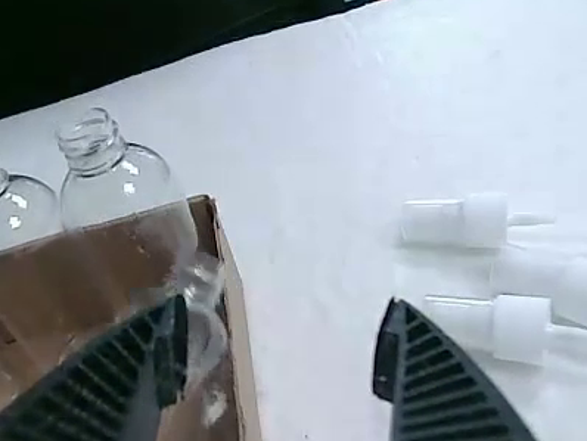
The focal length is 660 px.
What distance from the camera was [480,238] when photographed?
292 millimetres

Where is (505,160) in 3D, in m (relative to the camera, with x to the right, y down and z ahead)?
(0.105, -0.030, 0.341)

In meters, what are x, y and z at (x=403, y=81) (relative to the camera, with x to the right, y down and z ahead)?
(0.067, -0.086, 0.418)

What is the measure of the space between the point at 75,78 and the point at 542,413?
1.995 ft

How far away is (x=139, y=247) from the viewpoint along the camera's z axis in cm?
25.2

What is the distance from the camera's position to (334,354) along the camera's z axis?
0.909 ft

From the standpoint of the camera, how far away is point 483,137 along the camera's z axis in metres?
0.359

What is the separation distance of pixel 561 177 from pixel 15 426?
287mm

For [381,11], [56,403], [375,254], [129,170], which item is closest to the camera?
[56,403]

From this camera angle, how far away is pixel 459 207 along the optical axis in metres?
0.305

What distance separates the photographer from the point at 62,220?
0.237 m

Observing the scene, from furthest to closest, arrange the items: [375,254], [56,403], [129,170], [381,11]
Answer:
[381,11] → [375,254] → [129,170] → [56,403]

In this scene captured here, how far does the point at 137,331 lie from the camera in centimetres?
11.8

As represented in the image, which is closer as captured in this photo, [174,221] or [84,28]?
[174,221]

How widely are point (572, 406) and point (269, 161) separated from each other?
0.215 metres

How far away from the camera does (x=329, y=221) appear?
339mm

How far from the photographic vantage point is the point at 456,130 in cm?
36.9

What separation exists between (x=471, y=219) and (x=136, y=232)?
14.6 cm

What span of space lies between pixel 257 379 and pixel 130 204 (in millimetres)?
95

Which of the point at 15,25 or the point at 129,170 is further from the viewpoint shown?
the point at 15,25

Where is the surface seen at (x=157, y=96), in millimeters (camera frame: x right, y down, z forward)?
(-102, -92, 488)

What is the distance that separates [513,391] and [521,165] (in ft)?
0.432

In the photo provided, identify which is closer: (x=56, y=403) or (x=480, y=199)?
(x=56, y=403)
